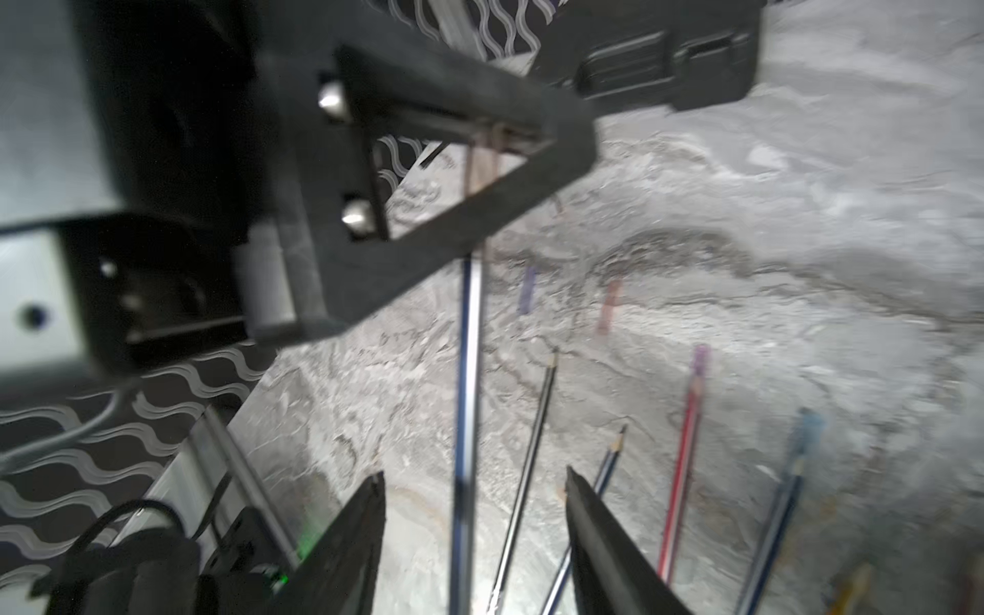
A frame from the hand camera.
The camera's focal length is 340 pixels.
**If you want to line up with the red pencil @ (695, 393), is it a left or a right move? Return JSON.**
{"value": "right"}

**distance camera the red pencil @ (695, 393)
(Unit: cm) Return JSON.**
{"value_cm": 23.9}

